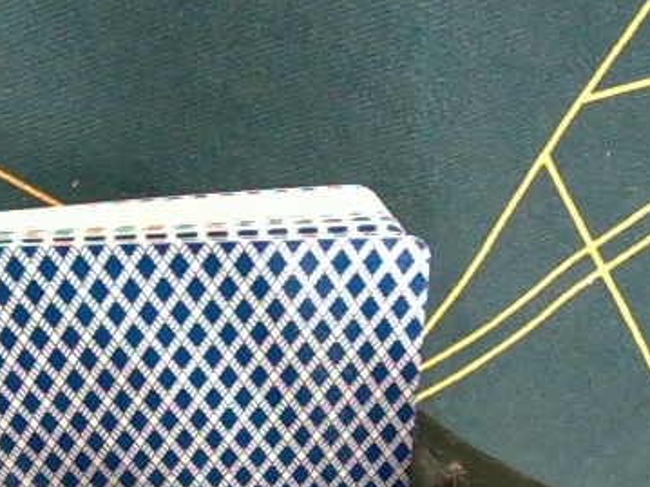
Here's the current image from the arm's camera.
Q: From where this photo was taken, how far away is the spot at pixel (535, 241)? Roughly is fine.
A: 20 centimetres
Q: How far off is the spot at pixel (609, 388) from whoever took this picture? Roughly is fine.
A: 22 centimetres
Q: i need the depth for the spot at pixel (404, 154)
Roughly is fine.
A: 19 centimetres
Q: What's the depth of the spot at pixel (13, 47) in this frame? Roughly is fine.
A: 18 centimetres
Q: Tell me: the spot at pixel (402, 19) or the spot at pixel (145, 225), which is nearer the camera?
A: the spot at pixel (145, 225)
